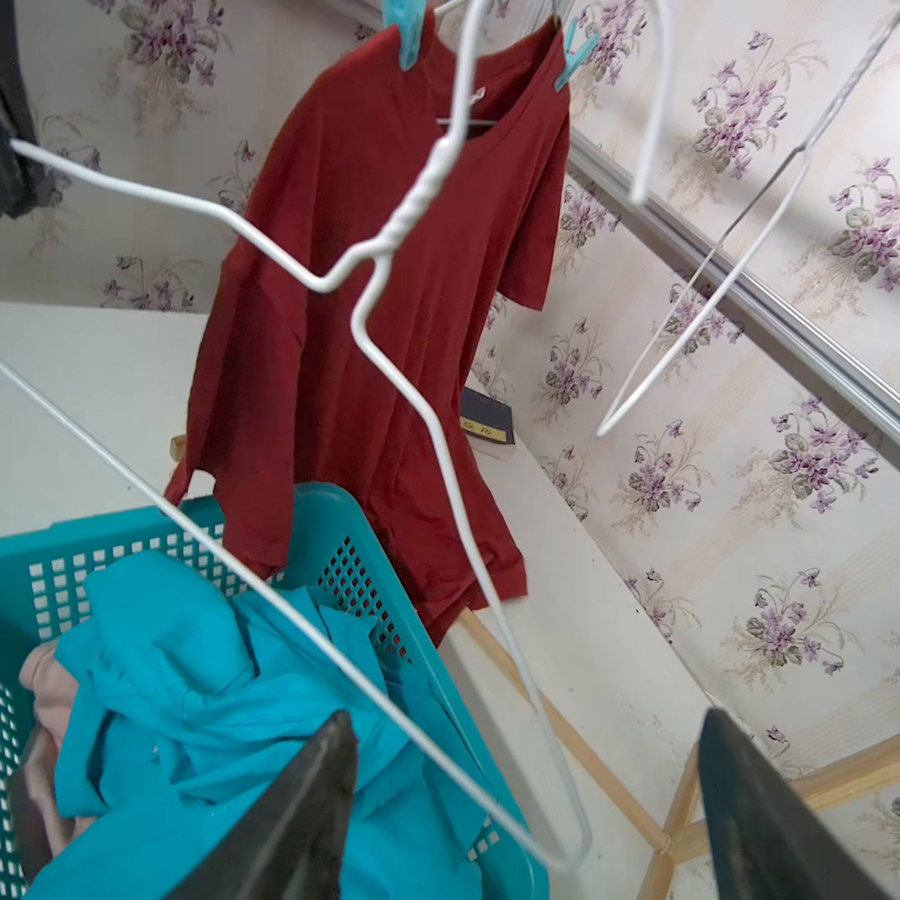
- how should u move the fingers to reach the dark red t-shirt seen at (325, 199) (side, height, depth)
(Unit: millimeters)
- 117 mm left, 78 mm up, 256 mm forward
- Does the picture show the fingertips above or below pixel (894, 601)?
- below
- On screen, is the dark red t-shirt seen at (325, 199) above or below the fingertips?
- above
